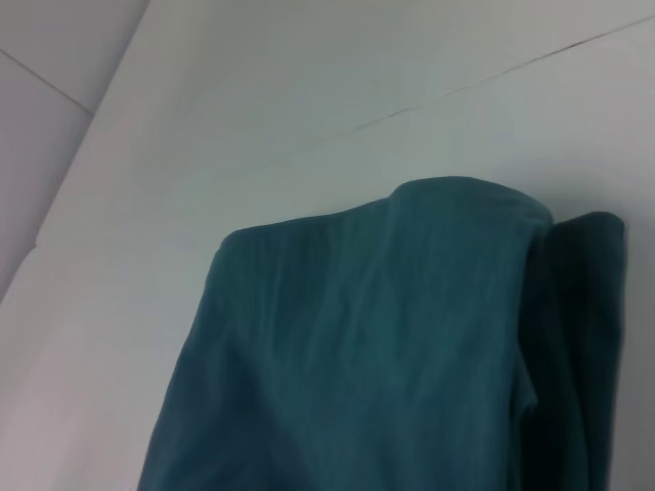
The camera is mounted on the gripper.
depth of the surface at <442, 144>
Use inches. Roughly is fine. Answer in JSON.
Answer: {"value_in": 14}
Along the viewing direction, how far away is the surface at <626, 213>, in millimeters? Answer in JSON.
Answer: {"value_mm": 261}
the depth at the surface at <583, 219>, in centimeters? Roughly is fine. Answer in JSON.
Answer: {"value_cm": 26}
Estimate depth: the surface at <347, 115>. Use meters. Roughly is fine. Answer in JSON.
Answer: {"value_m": 0.45}
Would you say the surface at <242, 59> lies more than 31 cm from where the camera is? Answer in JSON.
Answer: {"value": true}
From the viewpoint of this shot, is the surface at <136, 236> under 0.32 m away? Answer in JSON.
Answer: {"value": false}
